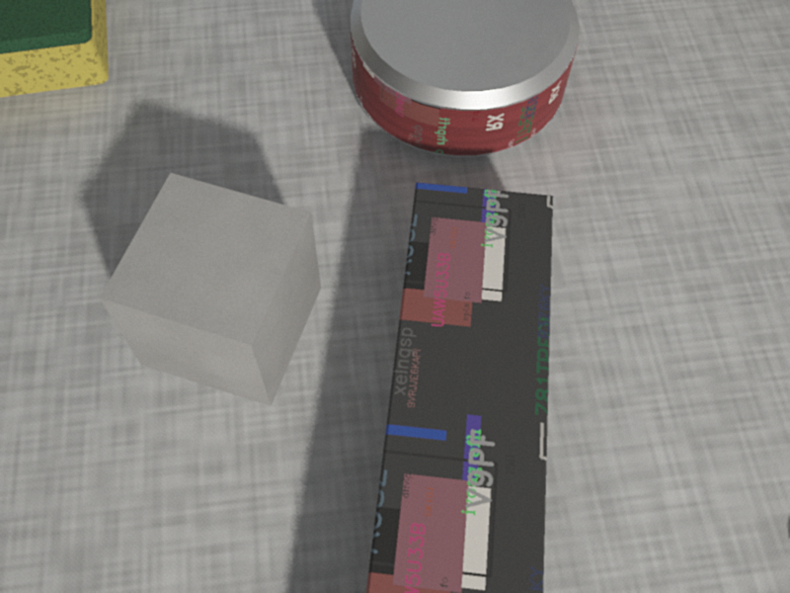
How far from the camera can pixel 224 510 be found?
0.838 feet

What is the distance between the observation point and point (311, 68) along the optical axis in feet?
1.120

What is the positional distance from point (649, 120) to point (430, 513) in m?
0.190

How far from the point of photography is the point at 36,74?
32.3 cm

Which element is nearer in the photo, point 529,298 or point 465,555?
point 465,555

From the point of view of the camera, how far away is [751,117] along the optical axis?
332mm

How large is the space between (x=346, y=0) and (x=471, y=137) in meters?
0.101

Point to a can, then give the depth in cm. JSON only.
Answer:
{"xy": [462, 69], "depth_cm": 29.5}

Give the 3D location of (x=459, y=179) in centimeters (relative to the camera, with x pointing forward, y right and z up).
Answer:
(31.6, 2.4, 4.4)

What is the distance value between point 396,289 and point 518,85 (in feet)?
0.271

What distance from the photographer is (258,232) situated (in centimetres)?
24.8

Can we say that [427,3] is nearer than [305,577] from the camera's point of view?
No

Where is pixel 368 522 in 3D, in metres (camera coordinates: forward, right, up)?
(0.254, -0.008, -0.068)

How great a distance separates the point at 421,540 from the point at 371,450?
0.169 ft

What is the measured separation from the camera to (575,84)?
33.9cm

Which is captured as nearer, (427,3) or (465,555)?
(465,555)

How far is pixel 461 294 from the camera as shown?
252 millimetres

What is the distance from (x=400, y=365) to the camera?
241mm
